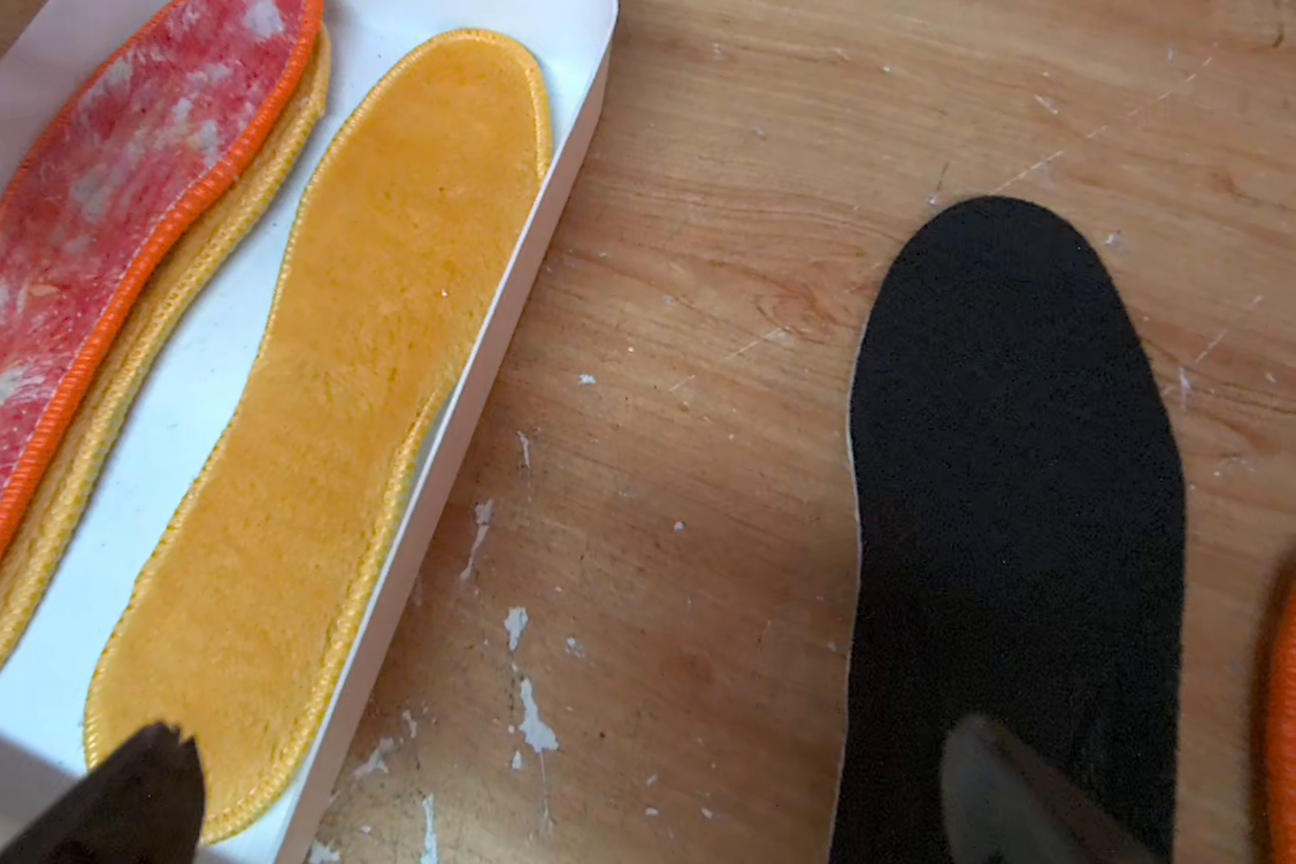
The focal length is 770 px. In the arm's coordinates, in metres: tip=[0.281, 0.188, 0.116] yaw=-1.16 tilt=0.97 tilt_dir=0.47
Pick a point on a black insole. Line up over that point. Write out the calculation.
Black insole: pixel (1013, 427)
Going straight down, the gripper lands at: (606, 771)
Offset right in the picture ≈ 0.110 m
Offset up in the picture ≈ 0.075 m
Picture right, in the arm's axes = (cos(yaw), sin(yaw)) = (cos(-1.16), sin(-1.16)) = (0.399, -0.917)
Picture up, in the arm's axes = (-sin(yaw), cos(yaw)) = (0.917, 0.399)
Move = offset right × picture right + offset up × picture up = 0.110 × (0.399, -0.917) + 0.075 × (0.917, 0.399) = (0.113, -0.071) m
Target = tip + move = (0.281, 0.188) + (0.113, -0.071) = (0.394, 0.117) m
Length of the move = √(0.113² + (-0.071)²) = 0.133 m
Lined up to begin with (within 0.02 m)? 0.133 ≥ 0.02, so no
